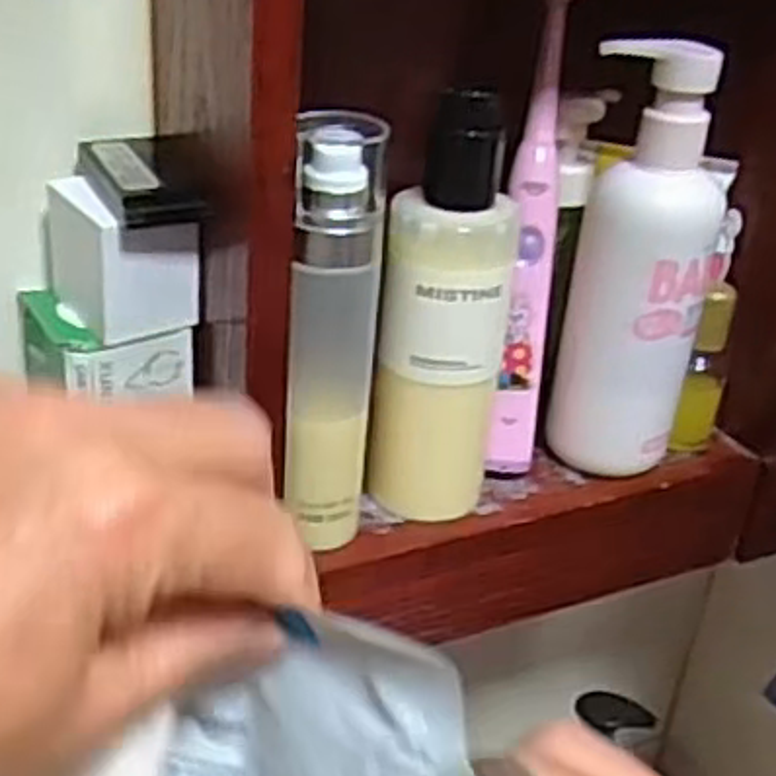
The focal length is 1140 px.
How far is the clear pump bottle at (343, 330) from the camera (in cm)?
43.6
